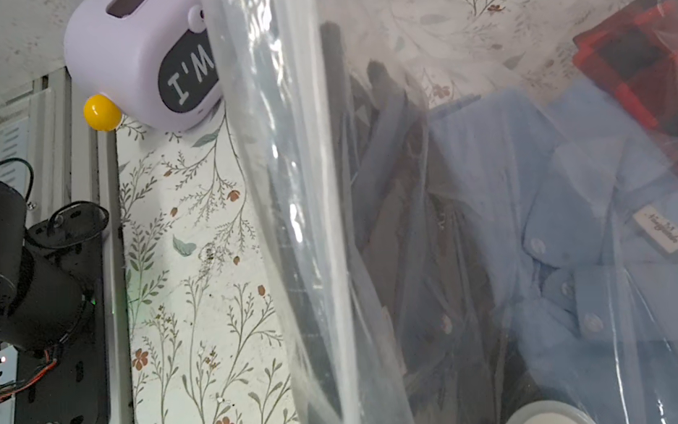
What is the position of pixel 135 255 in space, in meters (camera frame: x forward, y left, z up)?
(0.439, 0.178, -0.036)

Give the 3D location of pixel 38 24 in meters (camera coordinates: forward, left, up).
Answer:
(0.558, 0.329, 0.192)

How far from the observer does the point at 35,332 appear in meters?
0.374

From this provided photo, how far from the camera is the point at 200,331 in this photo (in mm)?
386

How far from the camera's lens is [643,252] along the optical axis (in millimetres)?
301

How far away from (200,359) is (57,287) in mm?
121

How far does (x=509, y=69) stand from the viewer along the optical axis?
0.431 metres

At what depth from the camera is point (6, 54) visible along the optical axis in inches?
22.55

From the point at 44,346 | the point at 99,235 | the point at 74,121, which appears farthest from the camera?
the point at 74,121

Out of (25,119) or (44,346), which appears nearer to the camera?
(44,346)

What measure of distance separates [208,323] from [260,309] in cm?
4.4

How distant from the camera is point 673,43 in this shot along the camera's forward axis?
0.386 meters

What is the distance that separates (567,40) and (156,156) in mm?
401

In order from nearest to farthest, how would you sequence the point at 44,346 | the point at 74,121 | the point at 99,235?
the point at 44,346 → the point at 99,235 → the point at 74,121

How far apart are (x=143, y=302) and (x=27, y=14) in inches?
13.64

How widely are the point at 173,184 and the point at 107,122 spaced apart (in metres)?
0.075

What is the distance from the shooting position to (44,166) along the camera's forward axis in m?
0.521

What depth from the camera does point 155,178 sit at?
1.567 feet

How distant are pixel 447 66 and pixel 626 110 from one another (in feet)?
0.516

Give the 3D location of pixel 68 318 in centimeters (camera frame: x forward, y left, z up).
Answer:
(39.1, 21.1, -7.8)

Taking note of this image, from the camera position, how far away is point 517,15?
463mm

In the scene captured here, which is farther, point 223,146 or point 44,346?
point 223,146
